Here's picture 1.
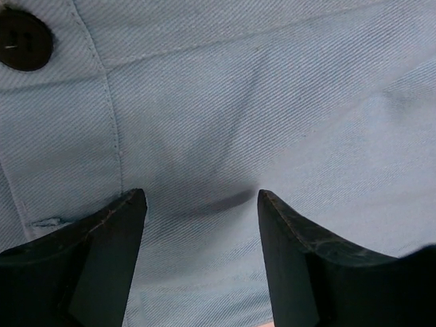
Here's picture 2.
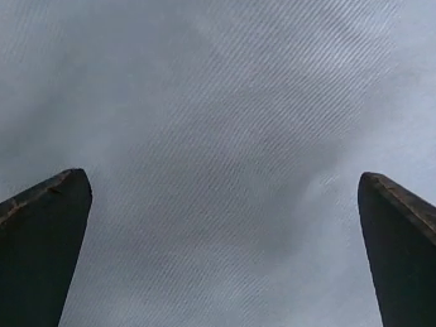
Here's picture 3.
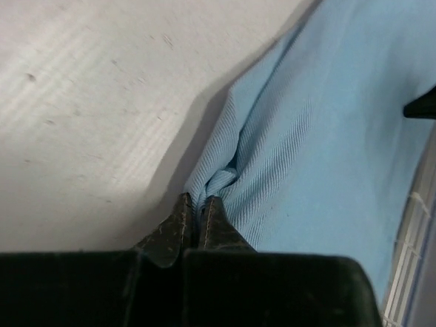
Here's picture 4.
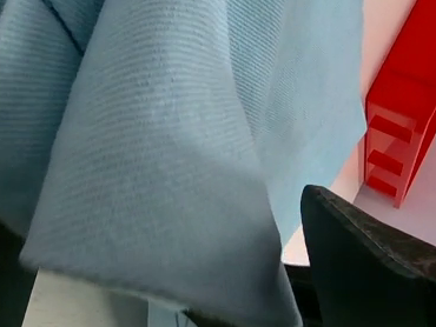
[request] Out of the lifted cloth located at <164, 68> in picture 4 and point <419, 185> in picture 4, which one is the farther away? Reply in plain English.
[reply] That's point <419, 185> in picture 4.
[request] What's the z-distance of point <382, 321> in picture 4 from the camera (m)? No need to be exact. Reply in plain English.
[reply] Estimated at 0.09 meters.
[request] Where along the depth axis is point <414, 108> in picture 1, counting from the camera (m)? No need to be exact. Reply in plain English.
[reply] Roughly 0.19 meters.
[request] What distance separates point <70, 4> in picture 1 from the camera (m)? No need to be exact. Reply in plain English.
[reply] Roughly 0.10 meters.
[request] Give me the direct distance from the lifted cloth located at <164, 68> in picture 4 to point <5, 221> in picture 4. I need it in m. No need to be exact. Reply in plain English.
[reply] Looks like 0.06 meters.
